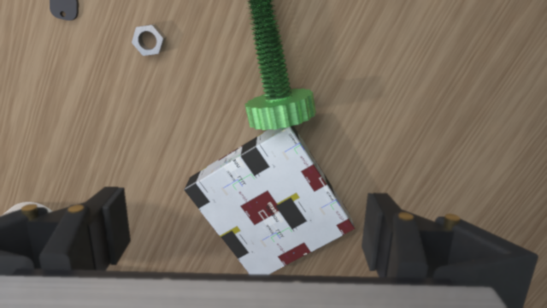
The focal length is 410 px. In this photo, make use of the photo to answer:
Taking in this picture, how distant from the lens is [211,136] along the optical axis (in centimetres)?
31.7

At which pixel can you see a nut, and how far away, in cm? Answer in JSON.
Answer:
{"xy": [140, 43], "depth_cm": 28.6}

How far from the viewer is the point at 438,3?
11.14 inches

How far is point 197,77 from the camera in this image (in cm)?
30.0

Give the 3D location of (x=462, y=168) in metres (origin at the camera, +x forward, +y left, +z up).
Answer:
(0.327, -0.152, -0.011)

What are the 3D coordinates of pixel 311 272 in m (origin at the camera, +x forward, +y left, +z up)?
(0.362, -0.034, -0.106)

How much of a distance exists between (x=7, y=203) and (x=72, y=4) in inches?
6.89

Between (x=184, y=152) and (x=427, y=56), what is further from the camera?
(x=184, y=152)

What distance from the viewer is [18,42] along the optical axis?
0.291 metres

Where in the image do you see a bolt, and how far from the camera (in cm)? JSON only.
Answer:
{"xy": [274, 76], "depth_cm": 26.9}

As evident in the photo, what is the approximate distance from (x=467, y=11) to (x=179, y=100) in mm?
217

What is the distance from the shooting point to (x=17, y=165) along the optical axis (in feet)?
1.066

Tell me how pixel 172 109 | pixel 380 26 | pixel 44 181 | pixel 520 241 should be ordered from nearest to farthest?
pixel 380 26
pixel 172 109
pixel 44 181
pixel 520 241

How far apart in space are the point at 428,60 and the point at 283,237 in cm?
17.2

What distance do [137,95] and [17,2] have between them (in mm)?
100

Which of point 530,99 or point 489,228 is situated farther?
point 489,228

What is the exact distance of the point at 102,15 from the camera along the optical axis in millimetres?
285

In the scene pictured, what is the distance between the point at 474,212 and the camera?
34.1cm

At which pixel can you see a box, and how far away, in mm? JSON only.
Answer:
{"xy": [270, 201], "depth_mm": 308}

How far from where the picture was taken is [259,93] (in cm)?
30.5
